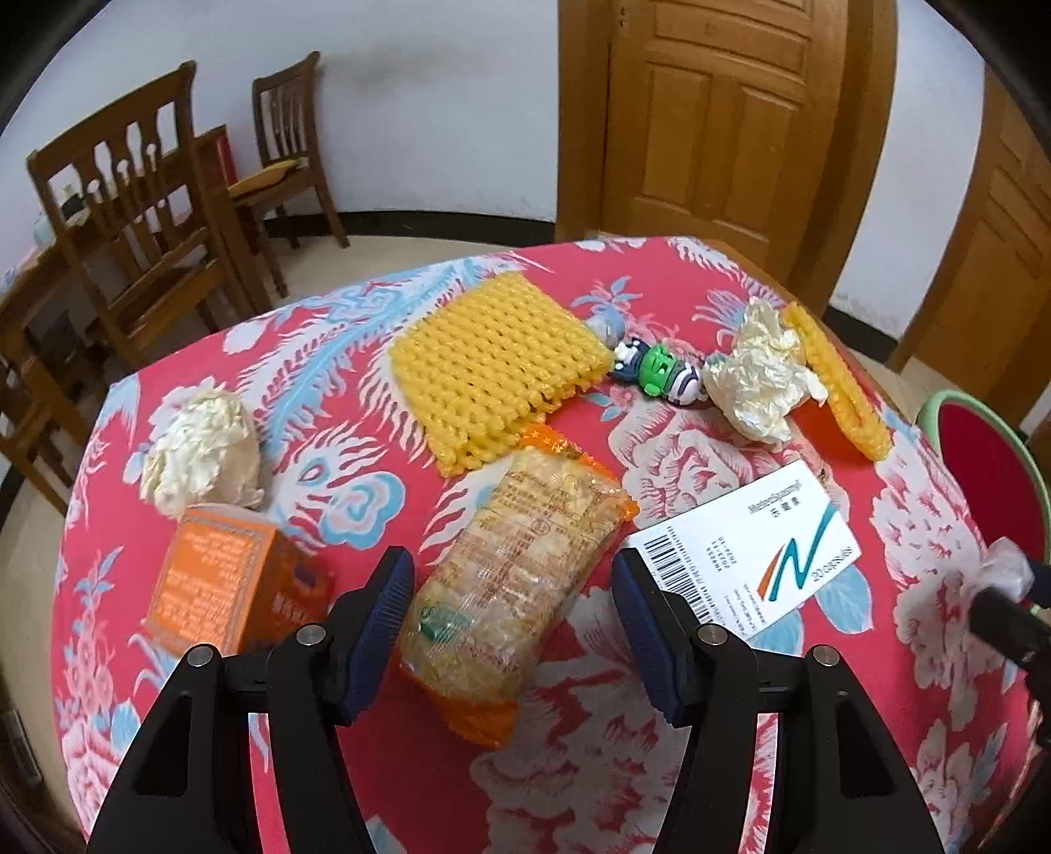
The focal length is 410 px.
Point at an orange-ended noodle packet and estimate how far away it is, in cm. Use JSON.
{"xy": [476, 627], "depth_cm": 10.5}
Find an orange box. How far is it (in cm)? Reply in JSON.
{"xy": [235, 585], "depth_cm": 8.8}
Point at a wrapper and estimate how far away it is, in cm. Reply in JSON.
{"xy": [760, 381], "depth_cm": 13.8}
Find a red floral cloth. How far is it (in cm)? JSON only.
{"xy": [585, 775], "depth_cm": 9.4}
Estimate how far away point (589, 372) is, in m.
0.157
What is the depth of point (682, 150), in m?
1.042
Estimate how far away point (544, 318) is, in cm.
17.0
